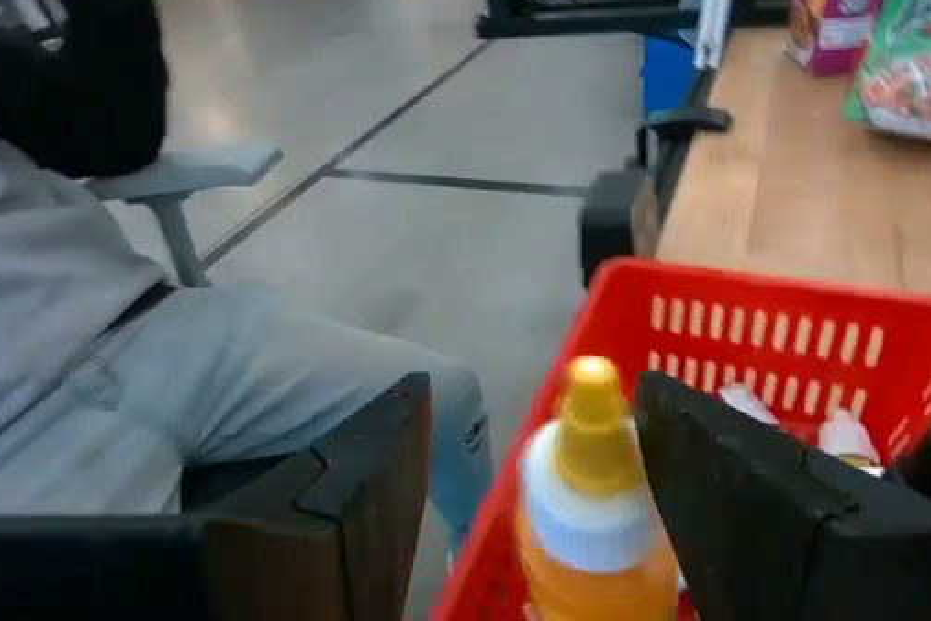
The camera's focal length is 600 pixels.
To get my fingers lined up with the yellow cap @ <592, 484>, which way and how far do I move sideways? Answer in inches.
0.4in right, approximately.

